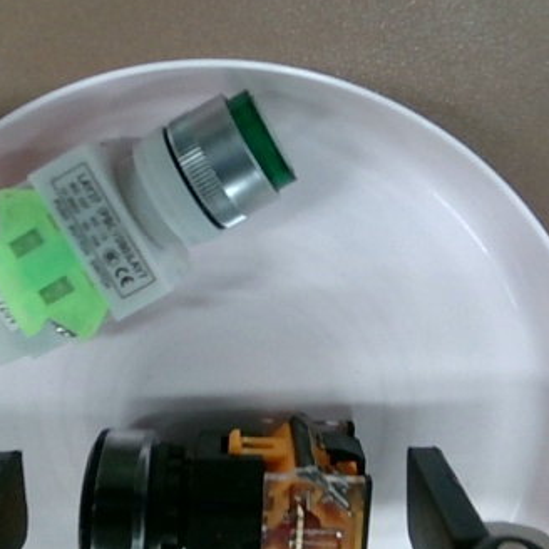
Guess how far the orange switch @ (228, 518) is from the lens.
Options: 14.9 cm | 5.2 cm | 8.8 cm | 25.2 cm

14.9 cm

How far left or right of the fingertips is the orange switch @ (228, 518), in centimetres?

Right 0.4 cm

In the gripper's frame of reference, is the orange switch @ (228, 518) up or down from the jaws' axis, and how much, in centimetres?

Down 0.6 cm

